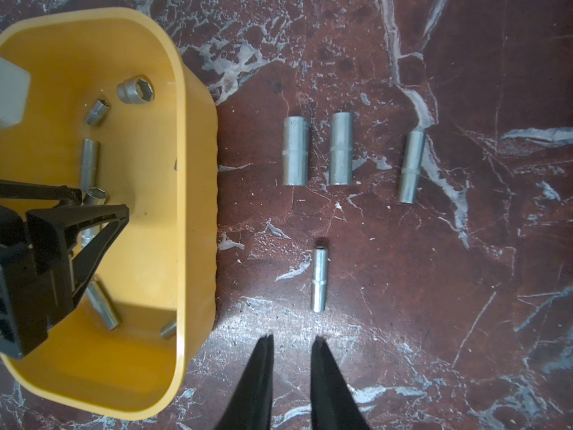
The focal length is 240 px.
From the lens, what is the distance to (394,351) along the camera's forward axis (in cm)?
18.9

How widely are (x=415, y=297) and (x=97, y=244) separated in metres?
0.246

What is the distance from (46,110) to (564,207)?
39.4cm

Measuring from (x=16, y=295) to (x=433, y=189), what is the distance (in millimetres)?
252

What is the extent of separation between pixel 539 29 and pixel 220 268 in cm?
28.0

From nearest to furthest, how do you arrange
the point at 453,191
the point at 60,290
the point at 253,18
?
the point at 60,290, the point at 453,191, the point at 253,18

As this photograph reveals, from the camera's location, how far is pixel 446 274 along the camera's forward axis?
0.177 m

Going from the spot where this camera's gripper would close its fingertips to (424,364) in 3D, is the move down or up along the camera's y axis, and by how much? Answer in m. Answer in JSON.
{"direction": "down", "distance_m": 0.058}

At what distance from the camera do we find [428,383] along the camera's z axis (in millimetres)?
185

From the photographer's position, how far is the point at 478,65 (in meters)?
0.162

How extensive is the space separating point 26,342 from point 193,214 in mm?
105

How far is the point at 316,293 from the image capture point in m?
0.193

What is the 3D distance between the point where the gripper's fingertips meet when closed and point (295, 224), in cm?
11.1

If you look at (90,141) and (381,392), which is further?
(90,141)

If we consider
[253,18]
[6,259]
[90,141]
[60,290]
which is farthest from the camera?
[90,141]

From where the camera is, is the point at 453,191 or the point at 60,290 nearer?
the point at 60,290

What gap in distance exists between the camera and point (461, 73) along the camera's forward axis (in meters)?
0.164

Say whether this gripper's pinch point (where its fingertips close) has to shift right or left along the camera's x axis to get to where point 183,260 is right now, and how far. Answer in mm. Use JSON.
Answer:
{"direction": "left", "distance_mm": 64}

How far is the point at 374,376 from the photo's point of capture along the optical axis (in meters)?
0.194

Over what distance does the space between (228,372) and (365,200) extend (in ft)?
0.613

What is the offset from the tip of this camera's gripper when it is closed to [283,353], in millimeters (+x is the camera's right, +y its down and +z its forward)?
(-5, 62, 113)

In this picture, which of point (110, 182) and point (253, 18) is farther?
point (110, 182)

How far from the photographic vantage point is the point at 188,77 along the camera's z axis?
15.0 cm

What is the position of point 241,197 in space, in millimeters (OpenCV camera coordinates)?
(-38, -14, 207)

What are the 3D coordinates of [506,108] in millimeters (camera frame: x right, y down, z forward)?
(150, -67, 160)

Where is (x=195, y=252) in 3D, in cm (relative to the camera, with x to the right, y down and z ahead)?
(-6.0, 2.3, 16.2)

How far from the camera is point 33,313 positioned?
0.132m
